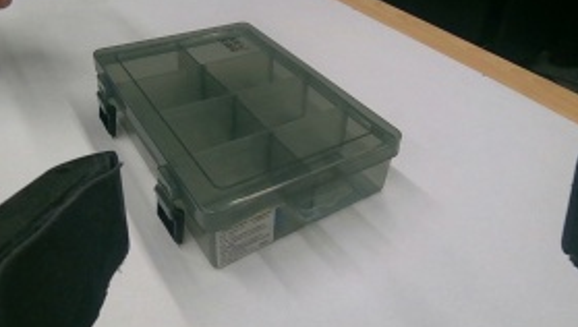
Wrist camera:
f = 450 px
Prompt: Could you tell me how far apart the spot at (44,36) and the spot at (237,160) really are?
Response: 316 millimeters

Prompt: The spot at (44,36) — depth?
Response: 447 millimeters

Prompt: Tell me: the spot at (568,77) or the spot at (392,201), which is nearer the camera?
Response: The spot at (392,201)

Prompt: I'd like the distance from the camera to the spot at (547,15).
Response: 1639 millimeters

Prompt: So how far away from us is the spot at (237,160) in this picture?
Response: 251 millimeters

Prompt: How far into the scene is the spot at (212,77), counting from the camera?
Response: 328 millimeters

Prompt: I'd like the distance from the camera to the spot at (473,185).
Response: 314 millimeters

